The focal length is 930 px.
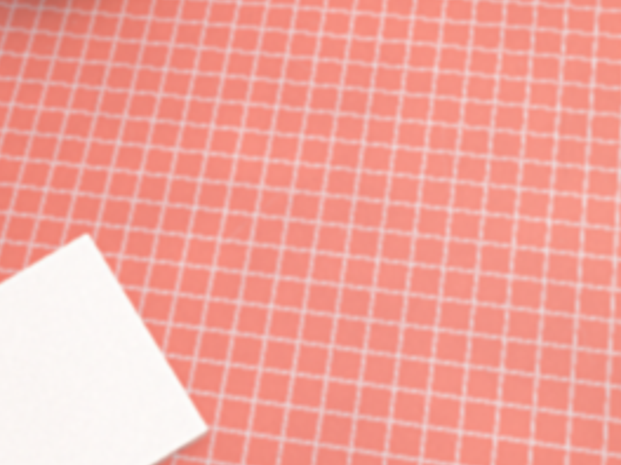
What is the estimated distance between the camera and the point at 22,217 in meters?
0.393

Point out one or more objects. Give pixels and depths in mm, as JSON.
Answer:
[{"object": "tile", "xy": [38, 400], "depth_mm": 351}]

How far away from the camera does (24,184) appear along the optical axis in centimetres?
40.0

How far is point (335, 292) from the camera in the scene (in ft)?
1.230

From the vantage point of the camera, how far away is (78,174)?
40.1 cm

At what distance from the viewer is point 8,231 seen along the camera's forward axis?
39.0 centimetres
